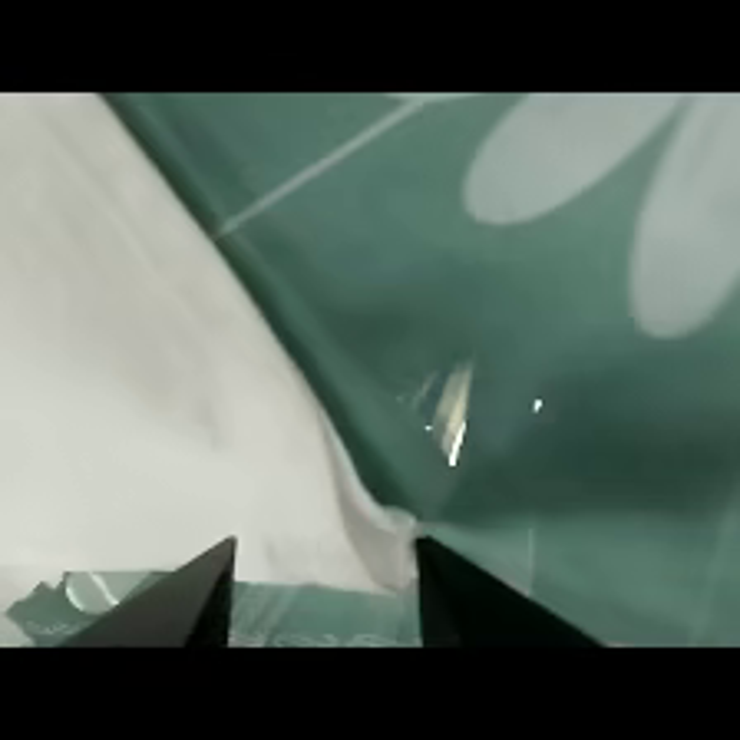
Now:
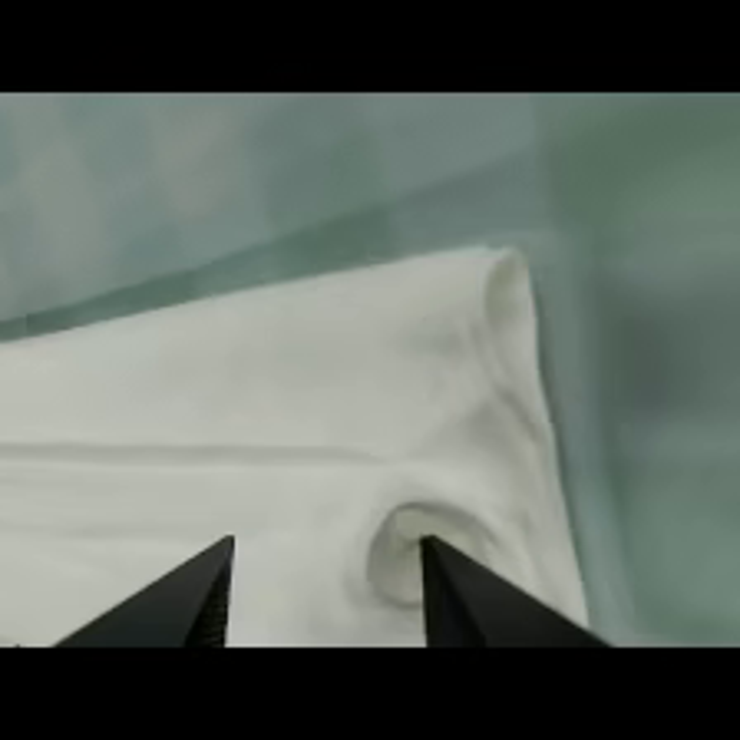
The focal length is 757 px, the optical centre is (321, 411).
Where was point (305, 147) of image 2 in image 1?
out of view
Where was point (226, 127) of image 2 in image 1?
out of view
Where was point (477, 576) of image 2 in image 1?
on the gripper
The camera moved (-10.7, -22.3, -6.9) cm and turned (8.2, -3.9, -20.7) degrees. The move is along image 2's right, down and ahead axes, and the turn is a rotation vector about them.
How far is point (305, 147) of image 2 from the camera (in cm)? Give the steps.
Match in image 1: out of view, so can't triangulate
Depth ~ 18.7 cm
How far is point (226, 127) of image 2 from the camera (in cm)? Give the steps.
Match in image 1: out of view, so can't triangulate
Depth ~ 20.2 cm
